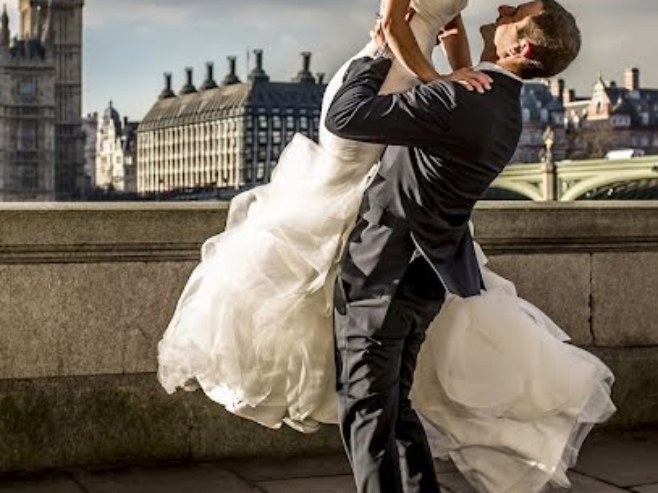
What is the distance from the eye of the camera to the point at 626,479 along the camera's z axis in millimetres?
4673

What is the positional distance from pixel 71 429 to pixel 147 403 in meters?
0.28

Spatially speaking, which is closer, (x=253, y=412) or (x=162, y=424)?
(x=253, y=412)

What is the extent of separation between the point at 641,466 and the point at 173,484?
1645 mm

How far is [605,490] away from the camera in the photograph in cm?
448

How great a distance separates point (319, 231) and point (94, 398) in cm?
178

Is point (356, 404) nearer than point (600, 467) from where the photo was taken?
Yes

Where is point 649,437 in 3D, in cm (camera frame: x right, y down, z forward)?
(127, 75, 549)

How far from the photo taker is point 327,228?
11.1 ft

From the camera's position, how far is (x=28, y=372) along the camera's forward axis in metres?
4.89

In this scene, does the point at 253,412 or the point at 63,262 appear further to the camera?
the point at 63,262

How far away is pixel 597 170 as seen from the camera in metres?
56.5

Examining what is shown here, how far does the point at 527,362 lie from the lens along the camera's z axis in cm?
343

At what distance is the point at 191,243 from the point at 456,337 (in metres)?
1.77

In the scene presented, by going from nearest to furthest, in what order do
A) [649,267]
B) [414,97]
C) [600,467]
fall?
1. [414,97]
2. [600,467]
3. [649,267]

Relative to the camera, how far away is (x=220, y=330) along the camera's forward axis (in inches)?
135

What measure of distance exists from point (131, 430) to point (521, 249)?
1.73 metres

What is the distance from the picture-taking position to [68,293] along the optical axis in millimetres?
4914

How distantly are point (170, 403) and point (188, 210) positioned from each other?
704mm

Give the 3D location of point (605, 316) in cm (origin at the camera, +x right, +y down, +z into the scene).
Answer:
(116, 29, 577)

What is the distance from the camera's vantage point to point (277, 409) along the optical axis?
3.56 metres

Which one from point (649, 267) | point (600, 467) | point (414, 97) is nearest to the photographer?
point (414, 97)

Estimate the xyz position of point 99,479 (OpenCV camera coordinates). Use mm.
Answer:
(-775, 784, 4661)
